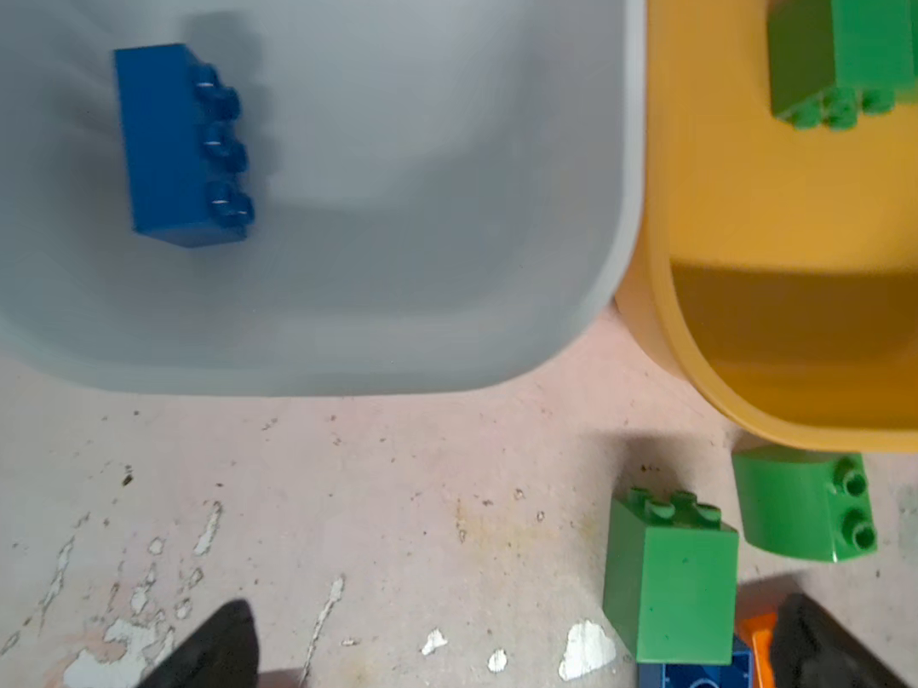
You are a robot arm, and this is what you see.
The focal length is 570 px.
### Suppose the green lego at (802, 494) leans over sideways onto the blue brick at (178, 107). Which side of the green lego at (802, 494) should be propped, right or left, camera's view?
Left.

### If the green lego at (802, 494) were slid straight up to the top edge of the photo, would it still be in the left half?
No.

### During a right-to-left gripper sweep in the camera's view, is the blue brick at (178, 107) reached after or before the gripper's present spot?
After.

